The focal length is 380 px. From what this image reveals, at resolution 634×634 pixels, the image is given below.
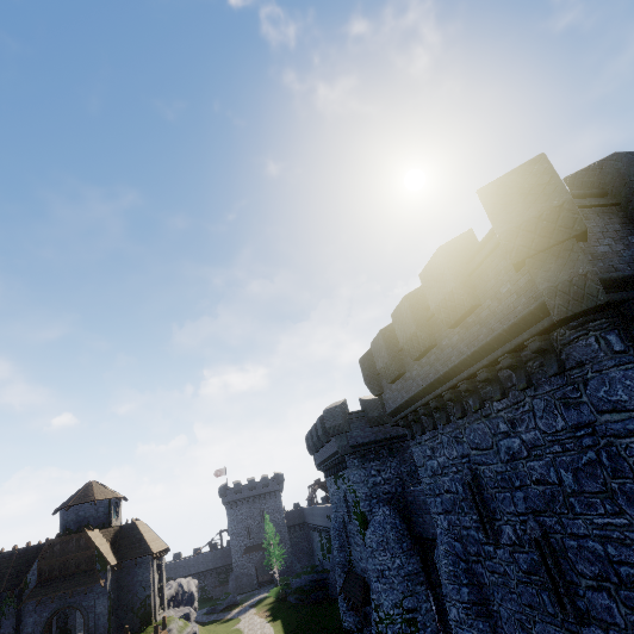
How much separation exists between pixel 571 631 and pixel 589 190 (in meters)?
9.94

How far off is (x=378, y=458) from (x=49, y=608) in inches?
1207

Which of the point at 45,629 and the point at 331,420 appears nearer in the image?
the point at 331,420

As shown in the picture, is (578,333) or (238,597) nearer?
(578,333)

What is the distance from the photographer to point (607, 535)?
281 inches

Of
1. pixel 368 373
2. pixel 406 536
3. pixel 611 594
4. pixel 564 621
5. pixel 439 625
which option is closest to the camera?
pixel 611 594

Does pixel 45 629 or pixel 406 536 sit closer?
pixel 406 536

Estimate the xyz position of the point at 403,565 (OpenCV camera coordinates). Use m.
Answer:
(5.02, 14.47, 21.39)

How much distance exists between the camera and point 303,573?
49485 millimetres

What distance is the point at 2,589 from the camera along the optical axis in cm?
3258

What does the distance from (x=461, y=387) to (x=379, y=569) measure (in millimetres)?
16587

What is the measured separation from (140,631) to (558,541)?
133ft

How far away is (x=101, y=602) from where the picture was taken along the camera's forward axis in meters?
31.2

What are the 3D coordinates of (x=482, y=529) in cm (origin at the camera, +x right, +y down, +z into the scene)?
(487, 630, 1091)

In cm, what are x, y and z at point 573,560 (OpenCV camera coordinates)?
(556, 530, 797)

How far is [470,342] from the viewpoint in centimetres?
990

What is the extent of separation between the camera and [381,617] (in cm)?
2043

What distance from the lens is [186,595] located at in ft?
134

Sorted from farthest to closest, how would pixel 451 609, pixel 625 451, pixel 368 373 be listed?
pixel 368 373 > pixel 451 609 > pixel 625 451

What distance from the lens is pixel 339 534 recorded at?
29673 mm

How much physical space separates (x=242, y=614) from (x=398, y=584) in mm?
38155

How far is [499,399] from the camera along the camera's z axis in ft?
31.1

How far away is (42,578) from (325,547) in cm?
3567
